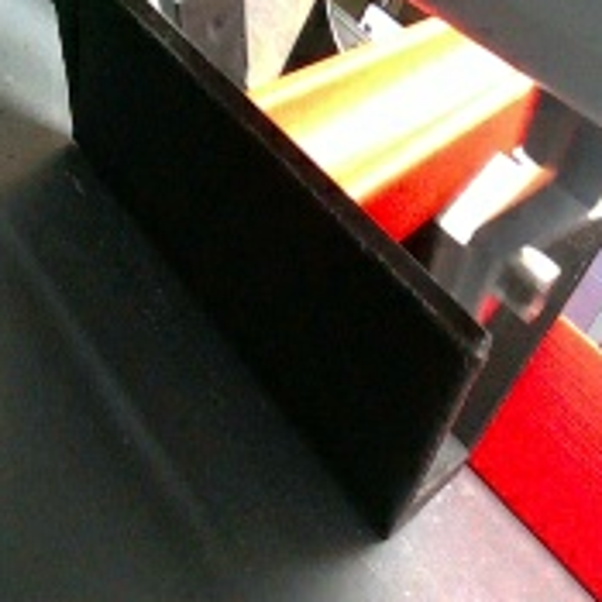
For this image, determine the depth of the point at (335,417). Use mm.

Roughly 101 millimetres

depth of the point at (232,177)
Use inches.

Roughly 4.0 inches

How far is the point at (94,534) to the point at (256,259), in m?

Roughly 0.053 metres

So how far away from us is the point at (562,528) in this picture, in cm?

Roughly 17.8 centimetres

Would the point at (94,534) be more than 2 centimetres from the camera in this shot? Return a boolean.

True

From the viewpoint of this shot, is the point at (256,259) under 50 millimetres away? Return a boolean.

False

